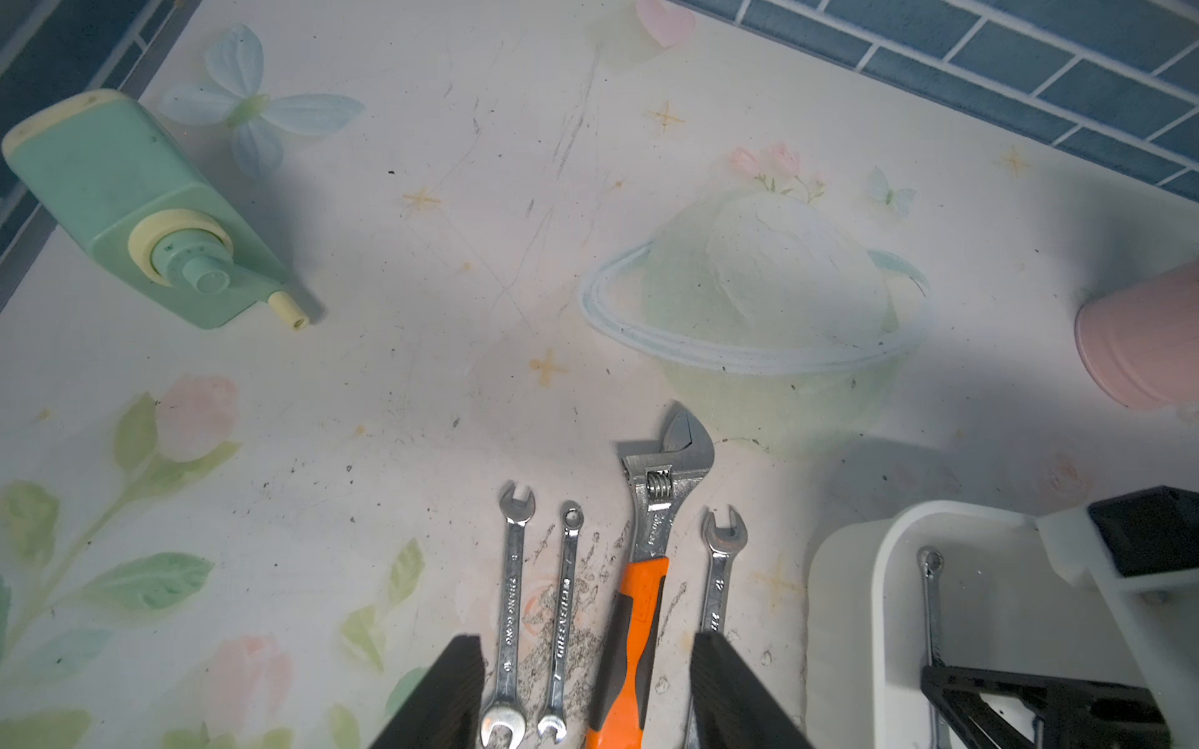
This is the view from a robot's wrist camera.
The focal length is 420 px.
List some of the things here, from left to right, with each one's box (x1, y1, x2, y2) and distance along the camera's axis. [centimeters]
- green pump bottle: [0, 89, 308, 330], 17.2 cm
- silver combination wrench: [480, 484, 535, 749], 21.4 cm
- silver combination wrench: [537, 501, 584, 744], 21.7 cm
- silver combination wrench: [683, 506, 748, 749], 24.8 cm
- silver combination wrench: [917, 546, 952, 749], 27.1 cm

